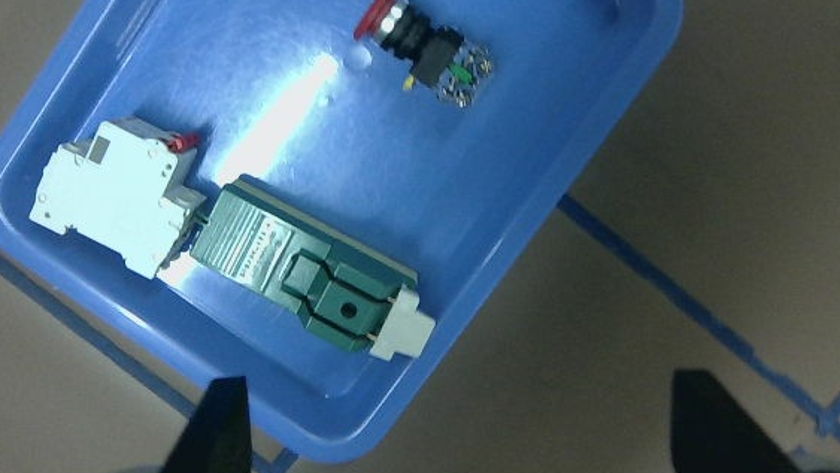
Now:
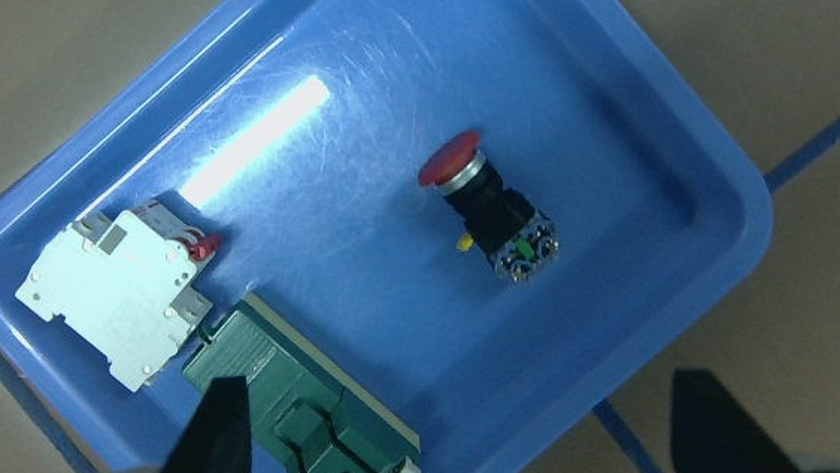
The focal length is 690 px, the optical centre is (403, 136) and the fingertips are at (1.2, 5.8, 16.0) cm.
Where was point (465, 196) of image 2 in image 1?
[397, 38]
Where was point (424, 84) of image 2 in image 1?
out of view
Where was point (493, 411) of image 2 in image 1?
[472, 230]
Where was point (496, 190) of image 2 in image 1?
[423, 27]
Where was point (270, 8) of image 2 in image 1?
out of view
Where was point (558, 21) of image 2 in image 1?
out of view
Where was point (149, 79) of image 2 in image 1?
[93, 5]
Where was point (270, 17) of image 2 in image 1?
out of view
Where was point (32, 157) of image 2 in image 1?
[19, 105]
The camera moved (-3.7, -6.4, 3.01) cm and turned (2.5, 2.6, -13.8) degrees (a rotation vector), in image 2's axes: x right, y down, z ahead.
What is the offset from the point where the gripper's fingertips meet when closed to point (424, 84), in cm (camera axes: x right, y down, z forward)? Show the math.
Same point in image 1: out of view, so can't triangulate
Depth ≈ 34.5 cm
Right of the camera = (x - centre x) * depth / focal length = (424 - 403) * 34.5 / 690 = 1.1 cm
Down from the camera = (y - centre y) * depth / focal length = (84 - 136) * 34.5 / 690 = -2.6 cm
Offset = (right, down, depth) - fingertips = (1.1, -2.6, 34.5) - (1.2, 5.8, 16.0) = (-0.1, -8.4, 18.5) cm
Is that point where the fingertips would close? no
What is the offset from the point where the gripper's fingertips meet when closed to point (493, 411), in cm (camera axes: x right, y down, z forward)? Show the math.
Same point in image 1: (472, 230)
Lens distortion: small
Corrected for the turn = (472, 230) rotated by (-2.5, -2.6, 13.8) degrees = (413, 270)
Disparity in y = 270 - 411 = -141 px
Pixels from centre = 270 - 136 = 134 px
Depth = (focal length * move down - pixels from centre * move ahead) / disparity = (690 * (-6.4) - 134 * 3.01) / (-141) = (-4416 - 403.34) / (-141) = -4819.34 / (-141) = 34.2 cm
Right of the camera = (x - centre x) * depth / focal length = (493 - 403) * 34.2 / 690 = 4.5 cm
Down from the camera = (y - centre y) * depth / focal length = (411 - 136) * 34.2 / 690 = 13.6 cm
Offset = (right, down, depth) - fingertips = (4.5, 13.6, 34.2) - (1.2, 5.8, 16.0) = (3.3, 7.8, 18.2) cm
Is that point where the fingertips would close? no
